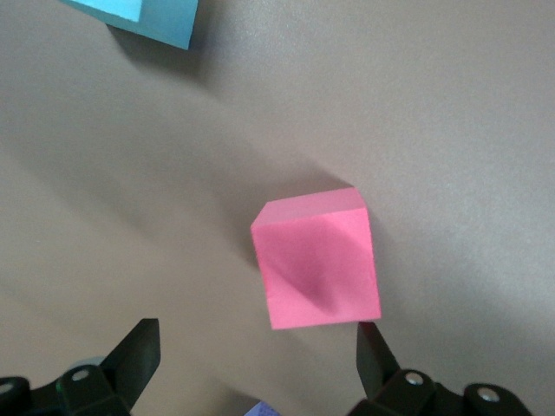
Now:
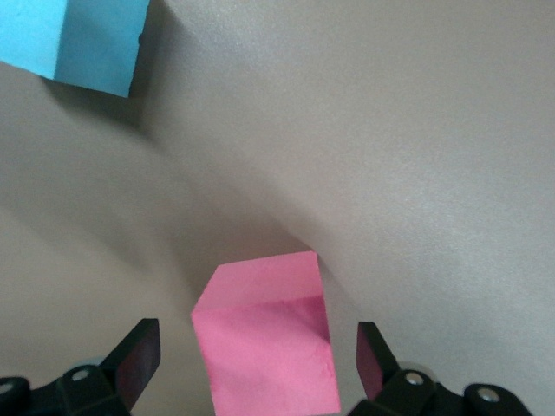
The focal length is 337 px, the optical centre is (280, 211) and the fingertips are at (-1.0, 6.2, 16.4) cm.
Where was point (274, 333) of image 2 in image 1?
[322, 244]
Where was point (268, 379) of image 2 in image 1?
[316, 285]
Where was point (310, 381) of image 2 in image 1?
[354, 288]
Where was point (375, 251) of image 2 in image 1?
[412, 187]
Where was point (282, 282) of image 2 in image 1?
[327, 206]
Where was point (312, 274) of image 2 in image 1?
[354, 199]
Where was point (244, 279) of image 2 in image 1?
[292, 206]
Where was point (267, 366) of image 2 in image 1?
[316, 273]
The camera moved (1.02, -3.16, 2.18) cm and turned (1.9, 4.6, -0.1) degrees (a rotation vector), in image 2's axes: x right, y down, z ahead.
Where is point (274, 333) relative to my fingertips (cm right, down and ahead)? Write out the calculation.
Match in image 1: (322, 244)
Lens distortion: small
With the camera's turn undone = (322, 244) rotated by (-1.9, -4.6, 0.1) degrees = (295, 255)
Disparity in y = 255 - 333 = -78 px
Pixels from centre = 255 - 211 = 44 px
Depth = (focal length * move down - pixels from centre * move ahead) / disparity = (337 * (-3.16) - 44 * 2.18) / (-78) = (-1064.92 - 95.92) / (-78) = -1160.84 / (-78) = 14.9 cm
Right of the camera = (x - centre x) * depth / focal length = (274 - 280) * 14.9 / 337 = -0.3 cm
Down from the camera = (y - centre y) * depth / focal length = (333 - 211) * 14.9 / 337 = 5.4 cm
Offset = (right, down, depth) - fingertips = (-0.3, 5.4, 14.9) - (-1.0, 6.2, 16.4) = (0.7, -0.8, -1.5) cm
Would the fingertips close on that exact spot? yes
